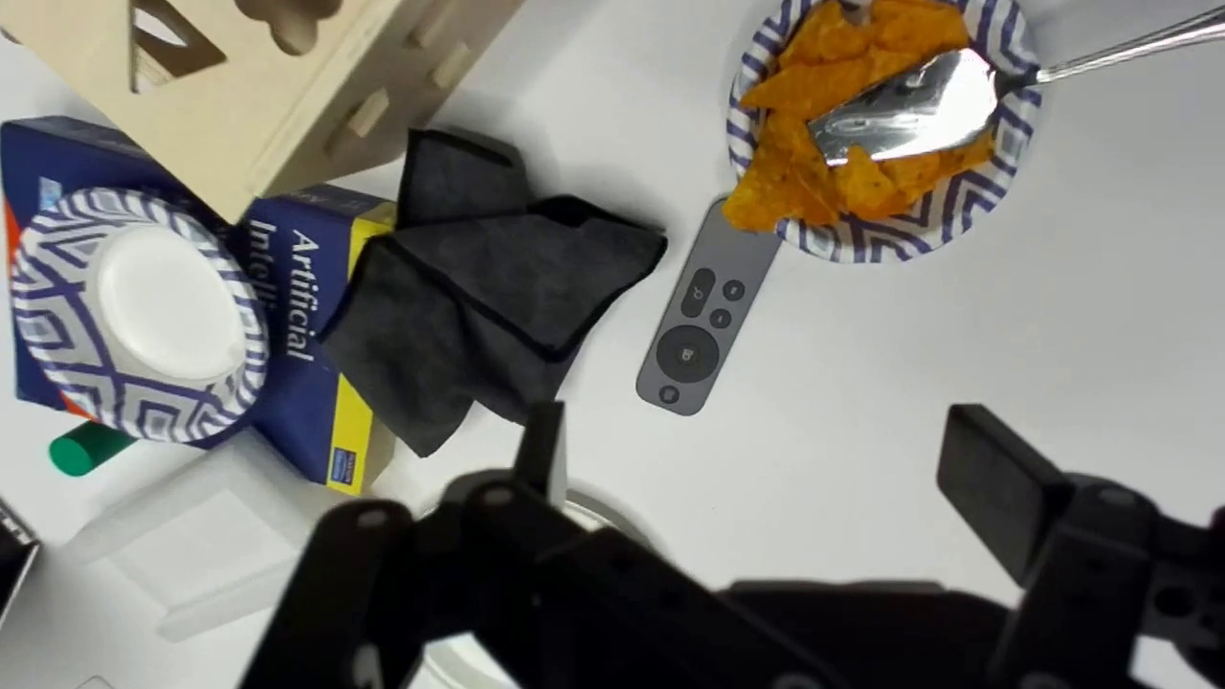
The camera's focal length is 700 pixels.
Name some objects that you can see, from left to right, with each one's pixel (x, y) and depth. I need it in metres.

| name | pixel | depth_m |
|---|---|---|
| green marker | [82, 450] | 0.446 |
| patterned paper bowl | [124, 301] | 0.427 |
| white round lid | [158, 296] | 0.422 |
| clear plastic container | [216, 542] | 0.482 |
| wooden box | [241, 101] | 0.291 |
| dark gray cloth | [488, 294] | 0.393 |
| gray remote control | [725, 269] | 0.422 |
| orange tortilla chip | [790, 133] | 0.373 |
| orange tortilla chip | [806, 93] | 0.356 |
| orange tortilla chip | [814, 176] | 0.377 |
| orange tortilla chip | [826, 35] | 0.341 |
| orange tortilla chip | [868, 193] | 0.382 |
| orange tortilla chip | [884, 64] | 0.353 |
| orange tortilla chip | [916, 176] | 0.378 |
| metal serving spatula | [946, 101] | 0.356 |
| orange tortilla chip | [954, 162] | 0.370 |
| patterned paper bowl | [997, 29] | 0.337 |

